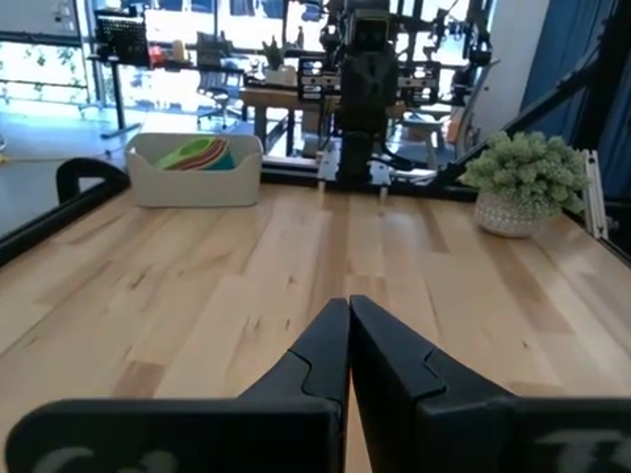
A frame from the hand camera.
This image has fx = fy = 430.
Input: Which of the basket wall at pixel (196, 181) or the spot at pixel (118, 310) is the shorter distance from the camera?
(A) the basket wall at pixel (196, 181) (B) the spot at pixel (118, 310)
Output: B
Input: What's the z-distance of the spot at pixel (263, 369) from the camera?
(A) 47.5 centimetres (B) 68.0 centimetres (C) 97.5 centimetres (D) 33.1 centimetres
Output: D
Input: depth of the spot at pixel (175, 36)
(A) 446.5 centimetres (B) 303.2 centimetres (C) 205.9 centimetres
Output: A
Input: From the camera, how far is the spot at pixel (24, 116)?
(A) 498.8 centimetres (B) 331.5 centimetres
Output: A
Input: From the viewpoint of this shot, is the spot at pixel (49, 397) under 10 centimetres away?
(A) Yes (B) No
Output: B
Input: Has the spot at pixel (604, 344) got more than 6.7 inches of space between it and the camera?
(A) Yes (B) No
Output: A
